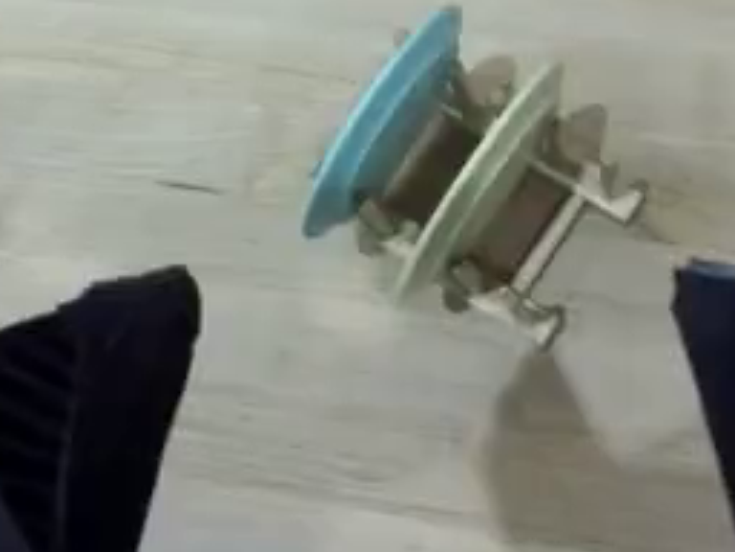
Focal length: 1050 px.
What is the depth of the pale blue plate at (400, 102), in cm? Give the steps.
Real size ≈ 10.9 cm
Edges: (310, 238), (457, 12)
Size in the image = sqrt((457 - 310)^2 + (238 - 12)^2) = 270 px
Distance from the camera = focal length * real size / size in the image = 1050 * 10.9 / 270 = 42.4 cm
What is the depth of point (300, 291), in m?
0.50
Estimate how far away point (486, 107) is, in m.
0.50
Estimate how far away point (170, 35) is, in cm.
54.2
